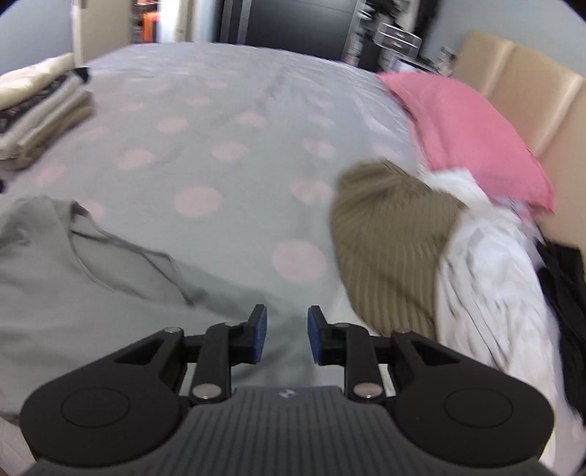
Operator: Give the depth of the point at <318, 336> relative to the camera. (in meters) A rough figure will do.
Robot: 0.10
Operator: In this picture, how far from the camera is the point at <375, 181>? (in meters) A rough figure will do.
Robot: 0.44
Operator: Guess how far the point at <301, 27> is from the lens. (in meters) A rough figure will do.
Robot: 1.72
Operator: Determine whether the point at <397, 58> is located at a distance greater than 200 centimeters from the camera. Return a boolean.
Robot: false
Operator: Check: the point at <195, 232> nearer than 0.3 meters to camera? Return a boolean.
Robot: false
